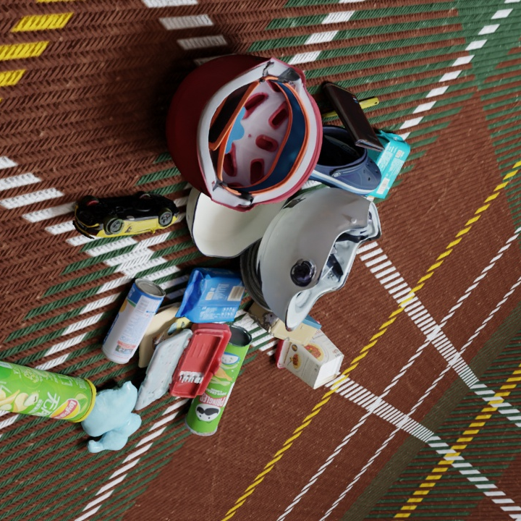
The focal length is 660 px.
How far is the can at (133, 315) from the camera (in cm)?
106.9
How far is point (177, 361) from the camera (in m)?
1.182
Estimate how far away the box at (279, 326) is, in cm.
137.0
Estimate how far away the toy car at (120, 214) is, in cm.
92.6
